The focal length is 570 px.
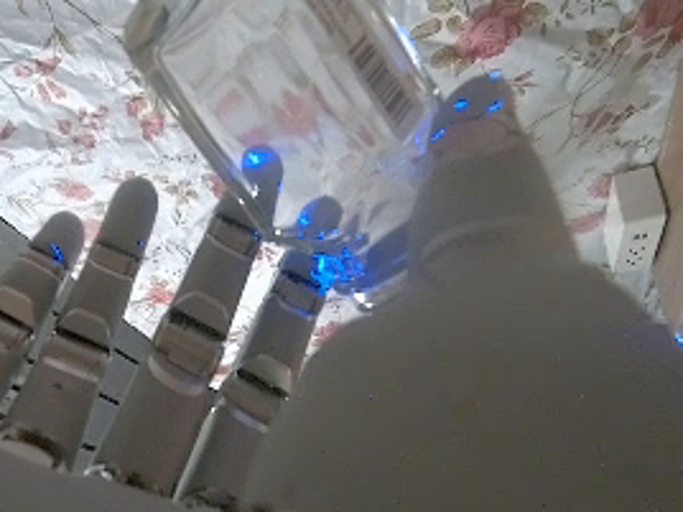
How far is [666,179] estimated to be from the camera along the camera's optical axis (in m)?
0.88

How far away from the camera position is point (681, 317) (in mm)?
895

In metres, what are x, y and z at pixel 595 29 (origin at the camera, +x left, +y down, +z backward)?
(-0.224, -0.194, -0.675)

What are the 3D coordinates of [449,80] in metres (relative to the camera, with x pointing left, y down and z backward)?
(-0.099, -0.162, -0.673)

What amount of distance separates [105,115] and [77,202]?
190mm

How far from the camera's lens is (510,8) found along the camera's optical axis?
0.63 m

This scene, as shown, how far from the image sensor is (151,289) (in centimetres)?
97.0

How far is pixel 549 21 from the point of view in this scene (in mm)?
652

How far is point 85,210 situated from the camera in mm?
787

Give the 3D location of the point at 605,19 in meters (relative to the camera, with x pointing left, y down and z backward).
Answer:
(-0.230, -0.200, -0.670)

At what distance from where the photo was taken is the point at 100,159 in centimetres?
67.8

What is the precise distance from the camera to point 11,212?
0.77 meters

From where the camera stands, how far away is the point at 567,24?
0.66 m
